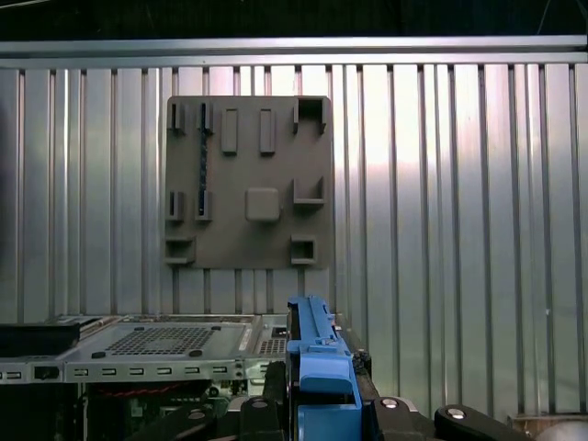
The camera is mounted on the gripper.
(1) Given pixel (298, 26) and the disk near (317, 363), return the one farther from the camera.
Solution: pixel (298, 26)
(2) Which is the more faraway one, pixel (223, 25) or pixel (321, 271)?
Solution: The more distant is pixel (223, 25).
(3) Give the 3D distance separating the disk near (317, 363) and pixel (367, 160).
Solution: It comes to 374 mm.
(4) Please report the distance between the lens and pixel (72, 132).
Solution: Its depth is about 462 mm.
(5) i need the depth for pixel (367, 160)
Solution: 465 mm, roughly.
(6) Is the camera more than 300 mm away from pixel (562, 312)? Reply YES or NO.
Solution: YES
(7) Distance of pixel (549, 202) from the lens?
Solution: Approximately 466 mm.
